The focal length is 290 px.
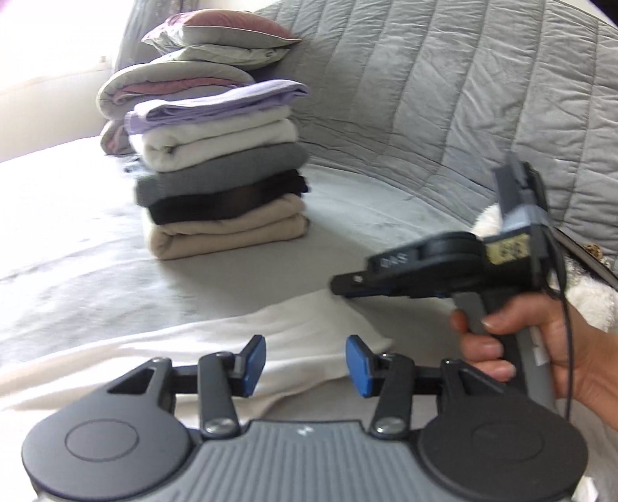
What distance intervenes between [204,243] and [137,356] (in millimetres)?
156

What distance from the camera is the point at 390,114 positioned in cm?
62.3

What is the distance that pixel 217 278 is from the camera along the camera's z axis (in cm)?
27.8

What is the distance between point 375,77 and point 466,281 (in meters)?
0.66

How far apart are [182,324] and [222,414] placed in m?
0.18

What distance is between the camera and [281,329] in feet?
0.77

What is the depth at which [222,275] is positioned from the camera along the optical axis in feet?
0.93

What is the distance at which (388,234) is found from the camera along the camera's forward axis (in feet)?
1.36

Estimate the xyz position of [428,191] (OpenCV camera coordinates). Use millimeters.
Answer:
(235, -119, 532)

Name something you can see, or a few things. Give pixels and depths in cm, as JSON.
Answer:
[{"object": "flat white cloth", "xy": [184, 349], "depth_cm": 19.7}, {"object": "grey plush bed cover", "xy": [94, 247], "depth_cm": 28.6}, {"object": "rolled grey-and-pink quilt", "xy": [169, 82], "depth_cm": 68.8}]

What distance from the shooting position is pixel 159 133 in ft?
0.79

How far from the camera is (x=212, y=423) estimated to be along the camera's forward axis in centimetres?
5.7

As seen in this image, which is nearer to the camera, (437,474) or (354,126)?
(437,474)

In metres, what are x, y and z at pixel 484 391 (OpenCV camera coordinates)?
(0.055, 0.042, 0.071)

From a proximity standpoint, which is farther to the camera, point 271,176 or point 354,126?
point 354,126

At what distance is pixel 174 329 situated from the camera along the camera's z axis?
21.1 centimetres

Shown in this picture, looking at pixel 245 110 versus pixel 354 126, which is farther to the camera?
pixel 354 126

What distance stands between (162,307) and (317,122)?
28.39 inches
